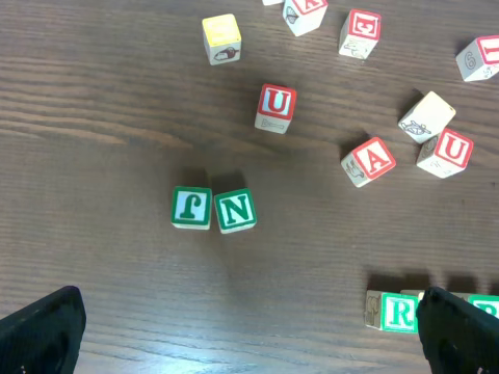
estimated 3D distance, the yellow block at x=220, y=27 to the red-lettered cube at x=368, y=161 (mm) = 177
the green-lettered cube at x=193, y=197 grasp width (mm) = 29
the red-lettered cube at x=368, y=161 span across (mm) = 38
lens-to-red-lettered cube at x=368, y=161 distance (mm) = 285
